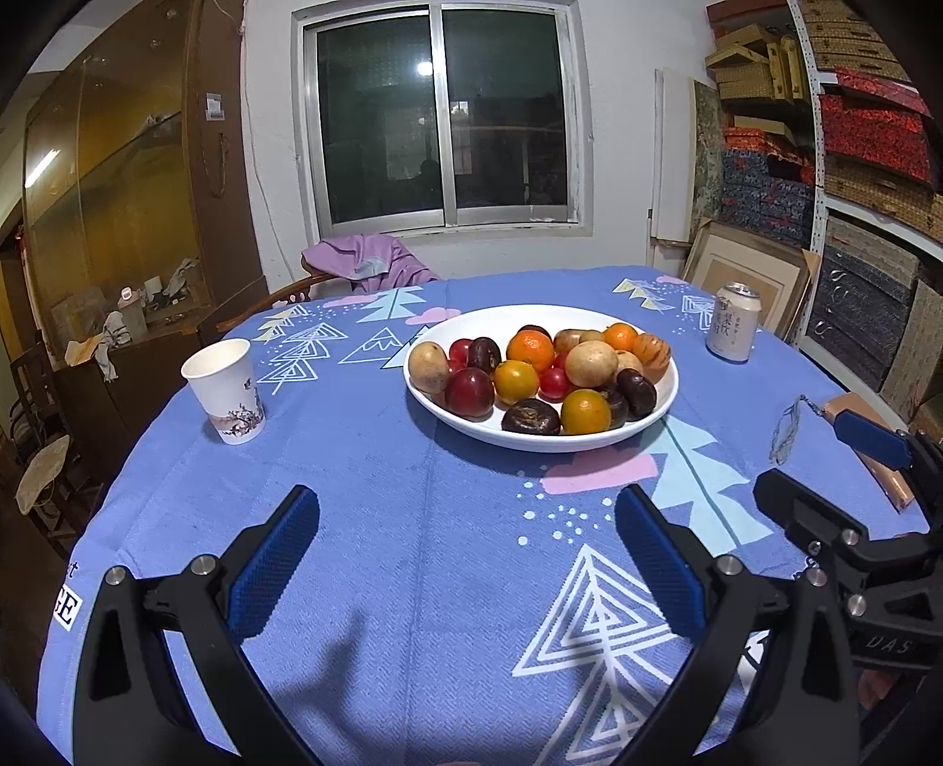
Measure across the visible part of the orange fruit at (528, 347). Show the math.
True size ≈ 4.2 cm
Edge pixels: (511, 339), (553, 360)
Apparent size = √((553 − 511)² + (360 − 339)²) = 47 px
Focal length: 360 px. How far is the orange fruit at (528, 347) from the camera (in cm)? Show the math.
Distance = focal length × true size ÷ apparent size = 360 × 4.2 ÷ 47 = 32.2 cm
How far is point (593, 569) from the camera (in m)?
0.183
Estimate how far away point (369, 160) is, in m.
1.255
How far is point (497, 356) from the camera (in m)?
0.328
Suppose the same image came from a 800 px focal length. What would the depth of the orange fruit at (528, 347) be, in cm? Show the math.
Distance = focal length × true size ÷ apparent size = 800 × 4.2 ÷ 47 = 71.5 cm
